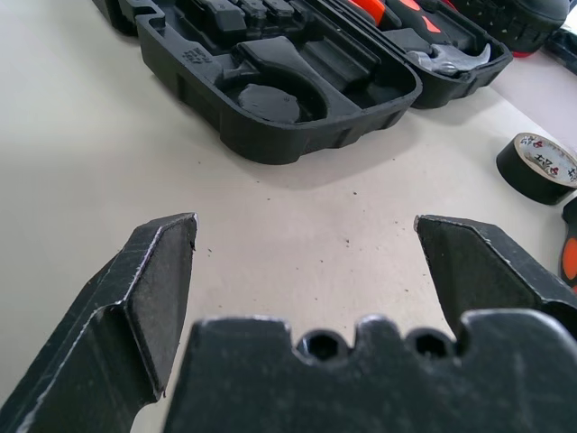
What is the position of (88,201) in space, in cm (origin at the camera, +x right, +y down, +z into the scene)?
(-7.7, -0.5, 13.9)

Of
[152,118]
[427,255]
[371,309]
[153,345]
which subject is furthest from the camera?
[152,118]

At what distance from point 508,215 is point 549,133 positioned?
0.139m

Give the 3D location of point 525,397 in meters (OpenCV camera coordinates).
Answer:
(0.027, 0.021, 0.040)

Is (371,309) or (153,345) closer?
(153,345)

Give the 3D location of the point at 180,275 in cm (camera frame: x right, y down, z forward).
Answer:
(-2.6, 1.5, 8.8)

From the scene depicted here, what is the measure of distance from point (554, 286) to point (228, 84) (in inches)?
6.77

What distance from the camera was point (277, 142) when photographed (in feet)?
0.546

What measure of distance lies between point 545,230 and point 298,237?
159 mm

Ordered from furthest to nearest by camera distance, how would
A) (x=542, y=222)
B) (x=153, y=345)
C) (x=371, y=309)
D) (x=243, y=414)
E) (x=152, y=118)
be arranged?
(x=542, y=222) → (x=152, y=118) → (x=371, y=309) → (x=153, y=345) → (x=243, y=414)

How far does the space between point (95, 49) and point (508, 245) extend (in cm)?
22.3

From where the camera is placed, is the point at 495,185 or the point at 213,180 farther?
the point at 495,185

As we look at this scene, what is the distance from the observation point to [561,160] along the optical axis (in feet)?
0.793

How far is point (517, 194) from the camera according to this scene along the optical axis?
0.746 feet

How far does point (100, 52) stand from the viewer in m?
0.199

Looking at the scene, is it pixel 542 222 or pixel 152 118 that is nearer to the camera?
pixel 152 118

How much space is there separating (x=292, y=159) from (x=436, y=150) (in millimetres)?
109

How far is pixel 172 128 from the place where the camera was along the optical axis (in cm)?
17.6

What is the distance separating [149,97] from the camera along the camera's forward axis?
0.186 m

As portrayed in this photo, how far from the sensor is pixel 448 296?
0.089 m

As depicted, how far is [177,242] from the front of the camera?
8.5cm

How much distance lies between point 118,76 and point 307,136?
0.359ft

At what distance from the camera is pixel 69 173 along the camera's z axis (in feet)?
0.475
